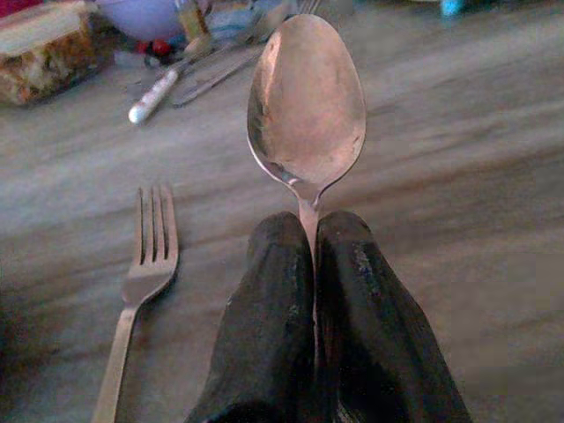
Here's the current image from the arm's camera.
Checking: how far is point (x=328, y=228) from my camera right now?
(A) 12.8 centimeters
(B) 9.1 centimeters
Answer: (B)
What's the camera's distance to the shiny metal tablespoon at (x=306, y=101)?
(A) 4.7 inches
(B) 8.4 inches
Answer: (A)
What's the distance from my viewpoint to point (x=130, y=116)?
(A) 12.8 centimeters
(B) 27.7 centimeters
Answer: (B)
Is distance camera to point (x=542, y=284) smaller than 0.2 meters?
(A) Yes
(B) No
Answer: (A)
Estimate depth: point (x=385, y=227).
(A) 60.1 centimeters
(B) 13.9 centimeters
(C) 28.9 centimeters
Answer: (B)
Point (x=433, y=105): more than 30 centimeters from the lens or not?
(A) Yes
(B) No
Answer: (B)
